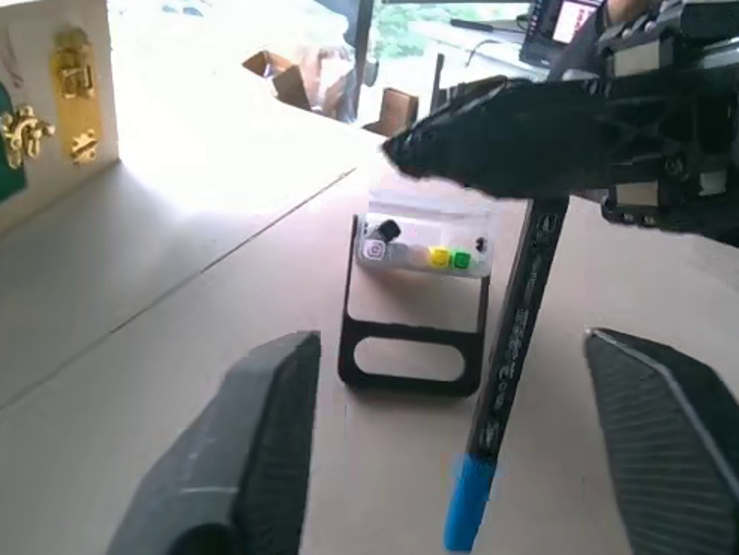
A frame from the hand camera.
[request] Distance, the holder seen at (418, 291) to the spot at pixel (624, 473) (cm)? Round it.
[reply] About 26 centimeters.
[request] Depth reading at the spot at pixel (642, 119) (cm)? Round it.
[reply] About 15 centimeters.
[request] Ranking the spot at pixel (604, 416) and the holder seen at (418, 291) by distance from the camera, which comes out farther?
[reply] The holder seen at (418, 291).
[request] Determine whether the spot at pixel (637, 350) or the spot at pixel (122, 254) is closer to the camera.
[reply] The spot at pixel (637, 350).
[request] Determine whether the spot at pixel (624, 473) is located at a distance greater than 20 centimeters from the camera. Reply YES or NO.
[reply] NO.
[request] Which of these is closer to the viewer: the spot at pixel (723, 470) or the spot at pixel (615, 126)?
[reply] The spot at pixel (723, 470).
